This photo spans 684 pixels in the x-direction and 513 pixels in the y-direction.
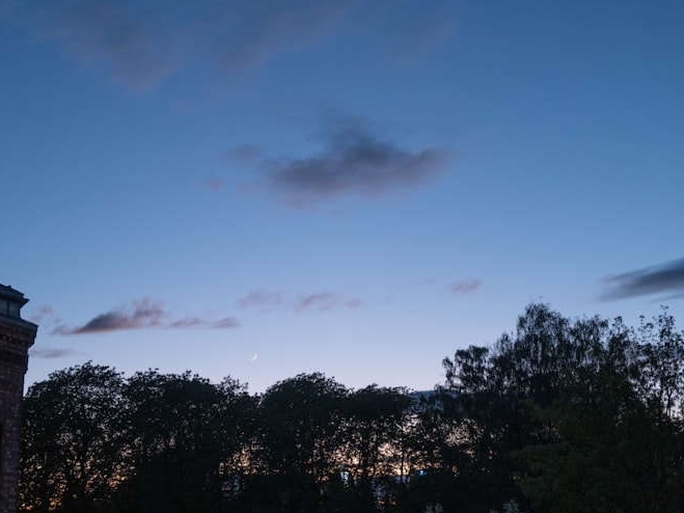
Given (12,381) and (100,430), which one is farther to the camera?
(100,430)

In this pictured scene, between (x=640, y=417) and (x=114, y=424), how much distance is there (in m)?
38.5

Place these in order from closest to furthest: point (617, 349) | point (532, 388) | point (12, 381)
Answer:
1. point (12, 381)
2. point (617, 349)
3. point (532, 388)

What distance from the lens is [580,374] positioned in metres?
31.2

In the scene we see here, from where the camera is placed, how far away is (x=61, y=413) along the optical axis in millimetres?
58219

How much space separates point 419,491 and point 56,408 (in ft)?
73.6

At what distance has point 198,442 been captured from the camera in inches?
2361

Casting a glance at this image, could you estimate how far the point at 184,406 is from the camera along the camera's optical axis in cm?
6079

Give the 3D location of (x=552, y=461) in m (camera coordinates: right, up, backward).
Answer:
(7.12, -6.92, -32.15)

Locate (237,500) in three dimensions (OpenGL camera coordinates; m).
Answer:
(-6.55, -15.27, -60.69)

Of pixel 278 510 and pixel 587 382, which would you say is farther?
pixel 278 510

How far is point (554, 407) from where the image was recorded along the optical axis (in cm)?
3414

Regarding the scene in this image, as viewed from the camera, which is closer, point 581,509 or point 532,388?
point 581,509

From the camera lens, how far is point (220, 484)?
6048 centimetres

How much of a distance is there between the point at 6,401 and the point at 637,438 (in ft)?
59.8

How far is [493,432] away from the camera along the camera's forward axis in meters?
57.2

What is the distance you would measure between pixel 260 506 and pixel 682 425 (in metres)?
35.7

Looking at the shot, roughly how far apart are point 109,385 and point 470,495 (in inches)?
912

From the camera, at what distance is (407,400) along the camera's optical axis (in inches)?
2503

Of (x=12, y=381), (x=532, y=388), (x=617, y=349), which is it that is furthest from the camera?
(x=532, y=388)

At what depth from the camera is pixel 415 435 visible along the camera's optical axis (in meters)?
61.5

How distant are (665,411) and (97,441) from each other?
39144 millimetres

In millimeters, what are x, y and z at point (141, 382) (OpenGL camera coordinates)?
(-12524, -7885, -60558)
